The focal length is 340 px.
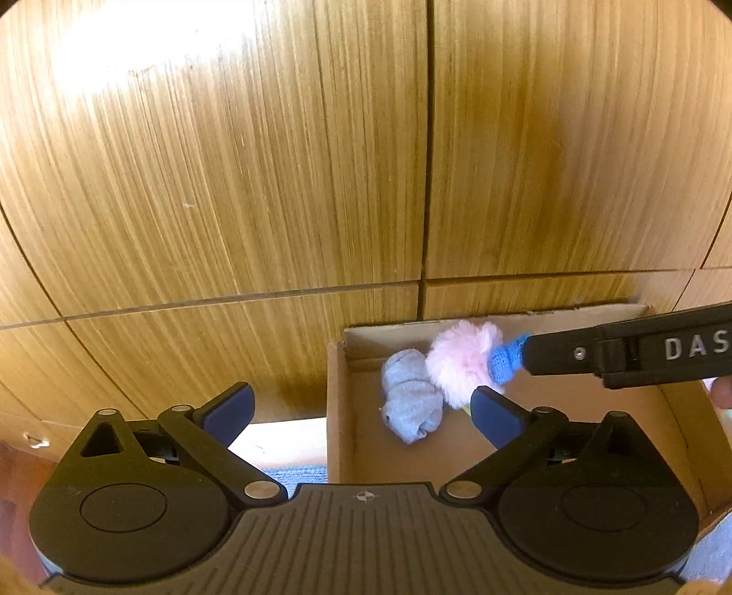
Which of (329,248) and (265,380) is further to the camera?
(265,380)

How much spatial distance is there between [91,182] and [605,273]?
42.3 cm

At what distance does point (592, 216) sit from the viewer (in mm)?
223

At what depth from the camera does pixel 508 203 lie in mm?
213

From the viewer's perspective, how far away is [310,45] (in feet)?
0.442

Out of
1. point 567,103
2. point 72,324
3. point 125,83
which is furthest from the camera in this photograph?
point 72,324

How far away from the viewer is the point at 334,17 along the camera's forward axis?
0.408ft

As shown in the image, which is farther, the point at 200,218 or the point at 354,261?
the point at 354,261

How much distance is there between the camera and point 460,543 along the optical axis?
0.046m

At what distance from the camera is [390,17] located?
127 mm

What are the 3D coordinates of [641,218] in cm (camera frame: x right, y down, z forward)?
(24.5, -7.9, 22.4)

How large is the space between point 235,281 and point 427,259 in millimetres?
136

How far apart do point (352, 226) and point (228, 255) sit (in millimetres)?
85

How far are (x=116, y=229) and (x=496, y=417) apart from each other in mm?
247

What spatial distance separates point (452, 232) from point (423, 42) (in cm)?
12.7

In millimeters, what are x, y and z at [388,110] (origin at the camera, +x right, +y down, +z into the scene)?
(13, -108, 166)

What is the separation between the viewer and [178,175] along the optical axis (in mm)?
173

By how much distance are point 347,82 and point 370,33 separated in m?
0.031

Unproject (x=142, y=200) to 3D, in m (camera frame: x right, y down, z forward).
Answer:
(-0.141, -0.069, 0.179)

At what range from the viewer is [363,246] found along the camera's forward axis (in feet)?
0.745

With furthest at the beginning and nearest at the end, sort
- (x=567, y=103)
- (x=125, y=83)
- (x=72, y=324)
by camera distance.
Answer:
(x=72, y=324), (x=567, y=103), (x=125, y=83)

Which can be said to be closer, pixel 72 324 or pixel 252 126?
pixel 252 126

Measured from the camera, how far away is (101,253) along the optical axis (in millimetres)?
198
